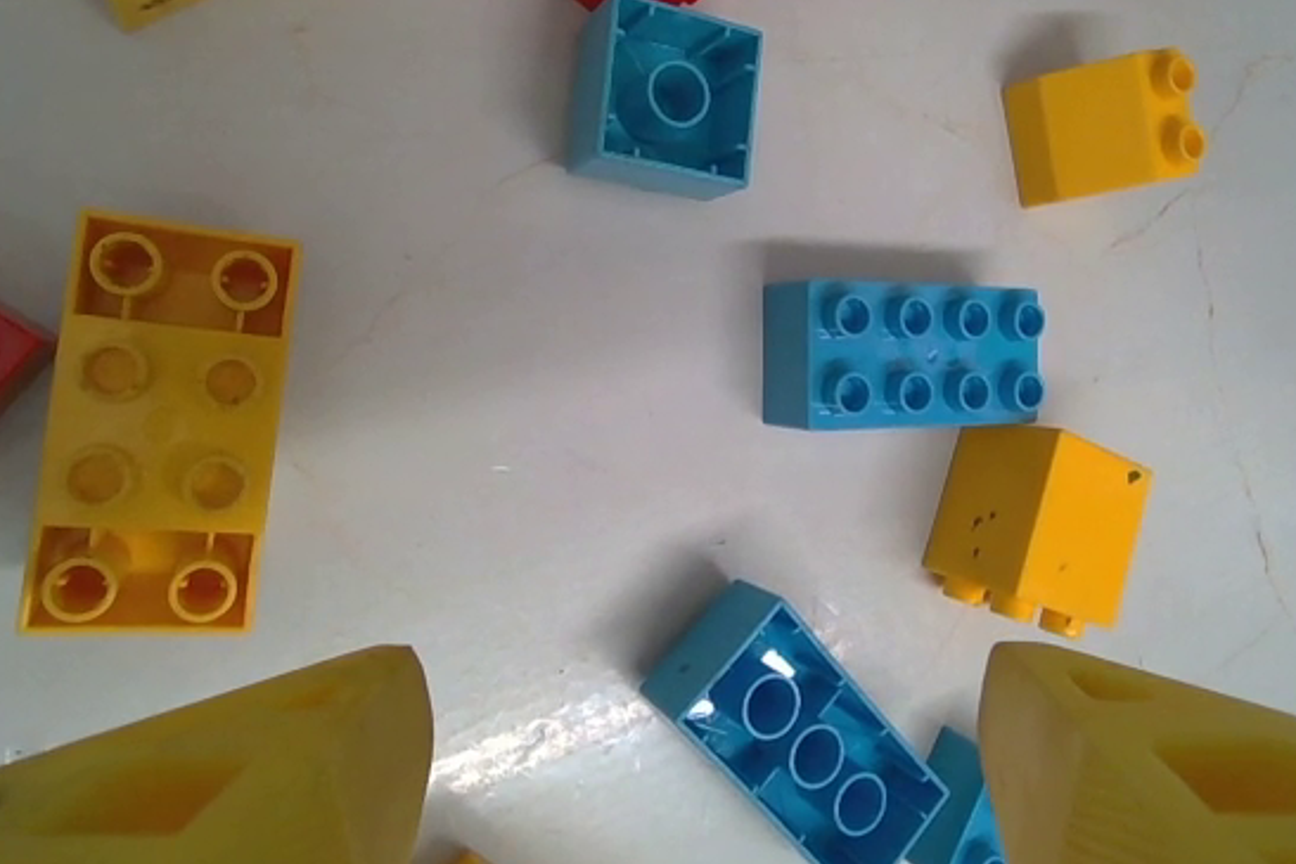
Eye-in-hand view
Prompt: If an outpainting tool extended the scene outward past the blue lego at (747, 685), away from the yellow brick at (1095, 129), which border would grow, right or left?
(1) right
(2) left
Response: (2)

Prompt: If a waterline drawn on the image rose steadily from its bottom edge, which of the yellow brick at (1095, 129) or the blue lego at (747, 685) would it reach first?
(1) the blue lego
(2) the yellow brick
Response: (1)

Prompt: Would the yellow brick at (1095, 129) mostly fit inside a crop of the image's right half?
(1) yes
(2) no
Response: (1)

